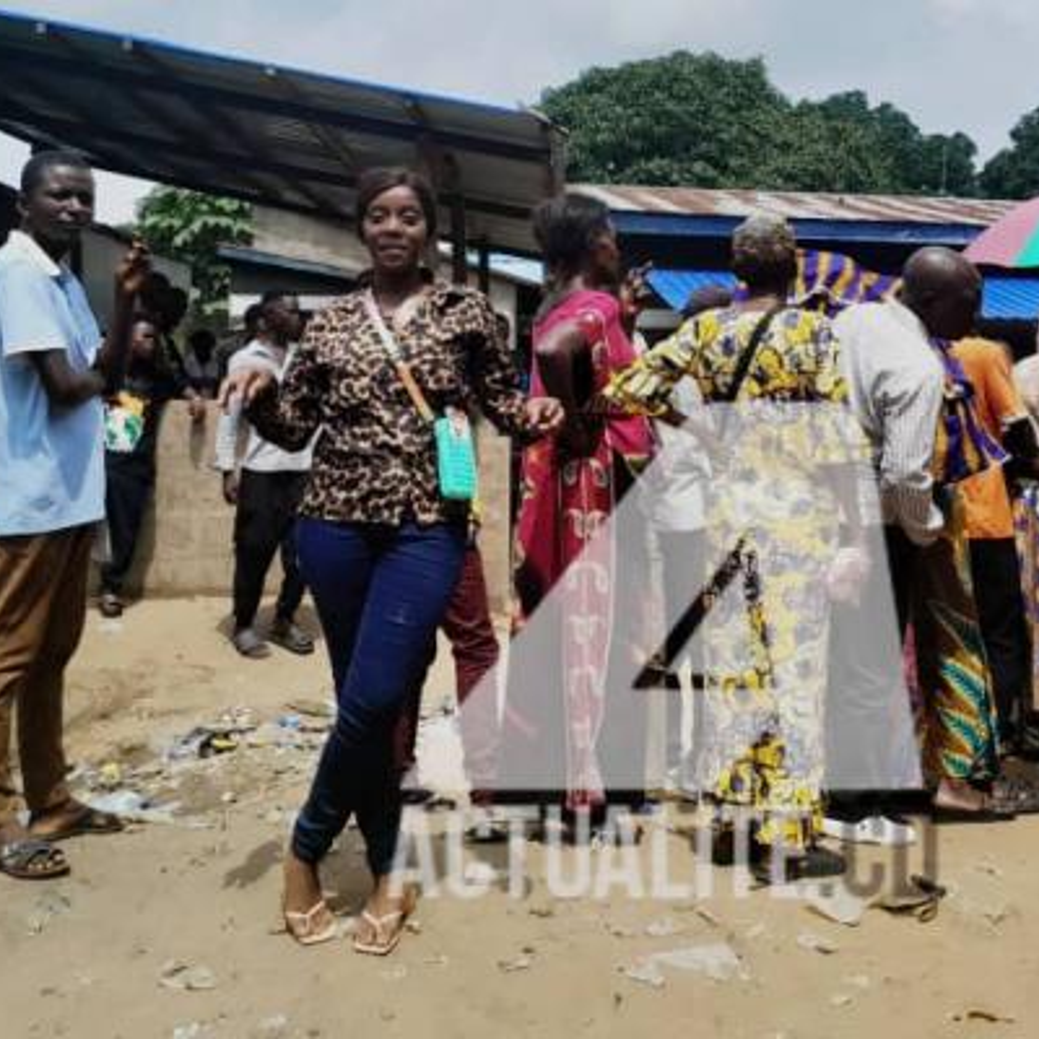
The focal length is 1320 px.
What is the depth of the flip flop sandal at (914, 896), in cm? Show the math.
Edges: (878, 898), (937, 914)
Physical span ≈ 15.5 cm
Apparent span = √((937 - 878)² + (914 - 898)²) = 61 px
Depth = focal length · physical span / apparent span = 1320 · 15.5 / 61 = 335.4 cm
